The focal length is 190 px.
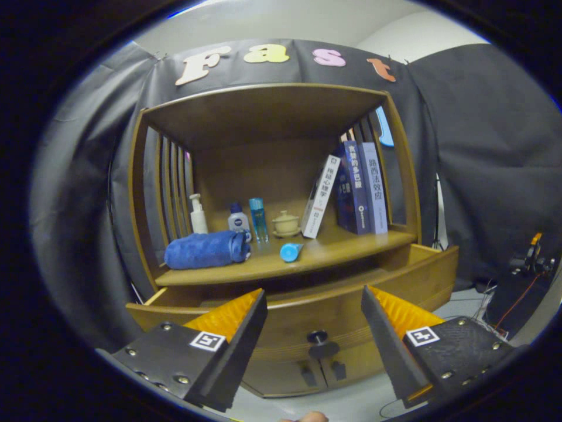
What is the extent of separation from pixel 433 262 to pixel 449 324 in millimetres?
210

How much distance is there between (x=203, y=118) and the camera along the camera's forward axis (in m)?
0.385

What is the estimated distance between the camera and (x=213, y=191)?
2.050ft

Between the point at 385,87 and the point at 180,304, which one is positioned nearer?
the point at 180,304

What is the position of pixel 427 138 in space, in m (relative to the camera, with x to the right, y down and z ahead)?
(0.855, -0.534, 0.834)

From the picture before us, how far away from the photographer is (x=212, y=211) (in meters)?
0.626

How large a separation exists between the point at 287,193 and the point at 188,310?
525mm

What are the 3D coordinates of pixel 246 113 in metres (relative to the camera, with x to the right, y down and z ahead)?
(-0.095, -0.269, 0.408)

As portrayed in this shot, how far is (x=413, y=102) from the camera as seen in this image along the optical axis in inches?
32.05

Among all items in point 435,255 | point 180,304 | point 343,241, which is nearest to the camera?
point 435,255

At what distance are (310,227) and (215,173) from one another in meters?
0.387

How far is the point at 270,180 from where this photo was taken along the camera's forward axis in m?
0.644

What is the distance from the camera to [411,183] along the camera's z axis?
1.054 feet

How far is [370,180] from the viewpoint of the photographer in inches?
16.00

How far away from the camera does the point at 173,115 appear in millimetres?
323

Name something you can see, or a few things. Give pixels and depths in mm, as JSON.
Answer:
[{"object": "saucer", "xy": [286, 235], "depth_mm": 552}, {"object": "drawer", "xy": [298, 299], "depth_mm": 208}, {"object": "round dark knob", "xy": [317, 337], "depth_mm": 194}]

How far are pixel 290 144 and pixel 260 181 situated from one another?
18.7 centimetres
